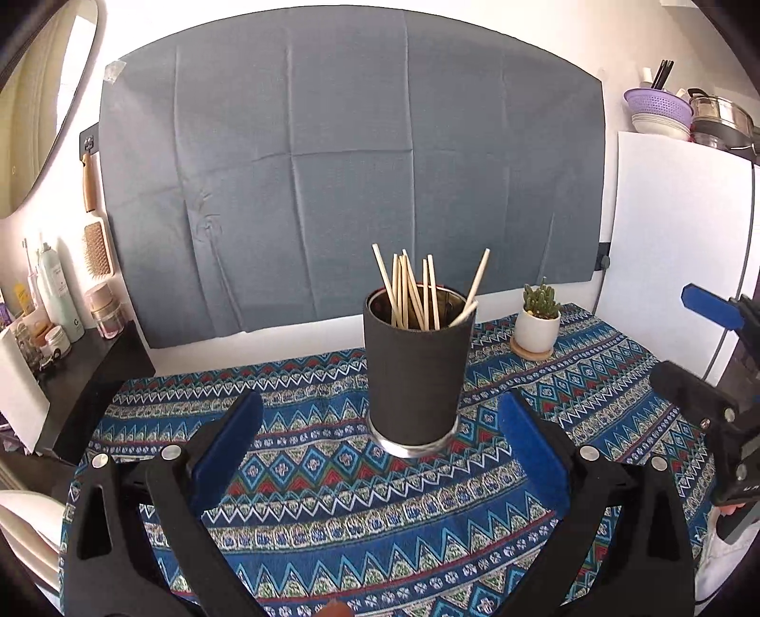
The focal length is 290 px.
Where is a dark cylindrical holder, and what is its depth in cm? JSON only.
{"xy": [415, 369], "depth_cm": 24.7}
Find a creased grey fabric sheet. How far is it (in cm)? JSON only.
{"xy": [270, 144], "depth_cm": 39.4}
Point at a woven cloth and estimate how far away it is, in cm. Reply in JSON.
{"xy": [320, 517], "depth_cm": 22.8}
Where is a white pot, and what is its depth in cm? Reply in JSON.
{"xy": [534, 335], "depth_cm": 42.2}
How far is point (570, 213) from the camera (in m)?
0.594
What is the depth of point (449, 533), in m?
0.208
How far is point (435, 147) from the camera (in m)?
0.459
